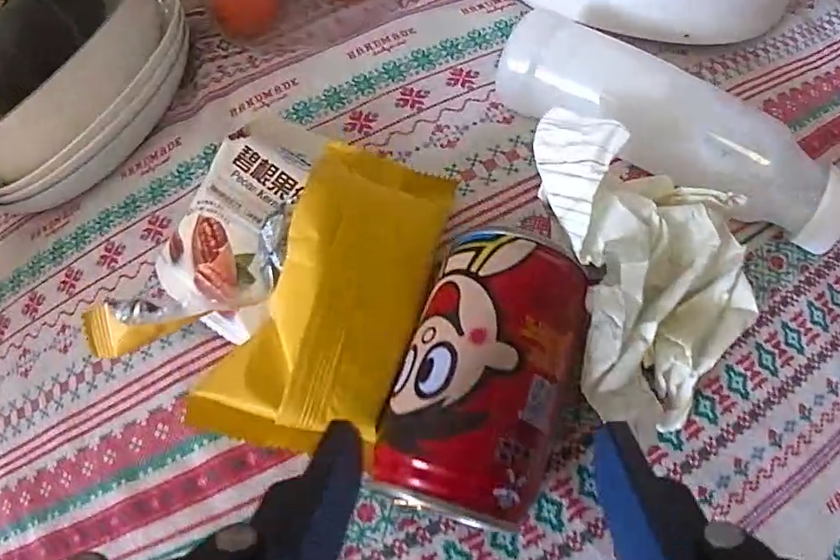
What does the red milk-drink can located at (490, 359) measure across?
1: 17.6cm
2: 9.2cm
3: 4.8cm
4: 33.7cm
3
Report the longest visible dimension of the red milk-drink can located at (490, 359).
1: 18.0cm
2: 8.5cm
2
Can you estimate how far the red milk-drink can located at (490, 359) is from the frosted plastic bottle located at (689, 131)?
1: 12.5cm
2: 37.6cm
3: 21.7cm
1
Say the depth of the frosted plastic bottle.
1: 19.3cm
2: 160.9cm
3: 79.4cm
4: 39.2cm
1
